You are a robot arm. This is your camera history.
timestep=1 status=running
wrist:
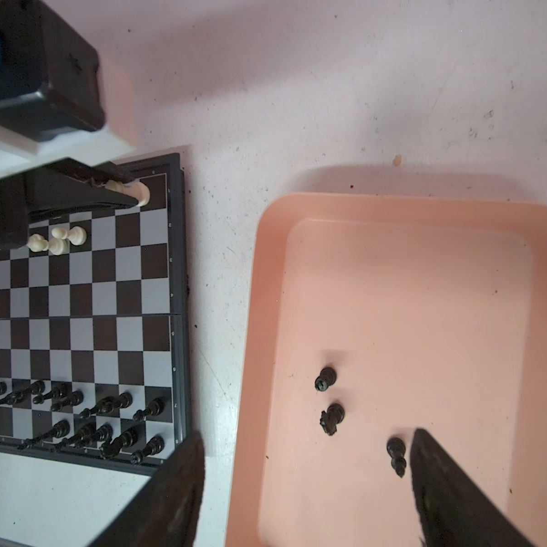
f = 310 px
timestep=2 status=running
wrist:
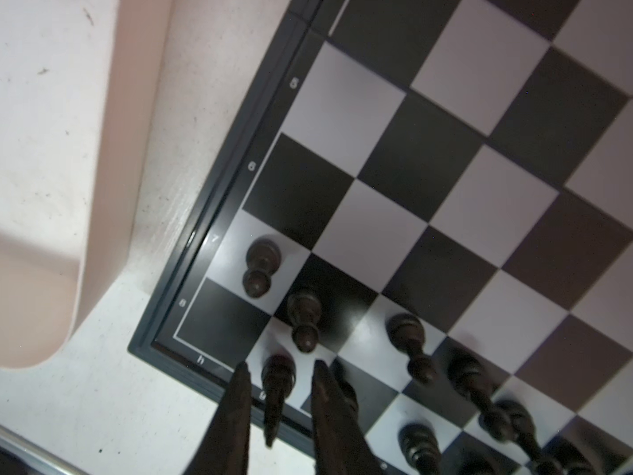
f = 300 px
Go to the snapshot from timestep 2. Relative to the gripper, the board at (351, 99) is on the right.
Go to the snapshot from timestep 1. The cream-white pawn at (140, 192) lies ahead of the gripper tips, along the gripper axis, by 17.7 centimeters.
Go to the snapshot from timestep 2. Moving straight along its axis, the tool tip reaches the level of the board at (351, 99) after 3.3 centimeters.
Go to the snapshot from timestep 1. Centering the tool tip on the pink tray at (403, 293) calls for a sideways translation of 7.1 centimeters right.
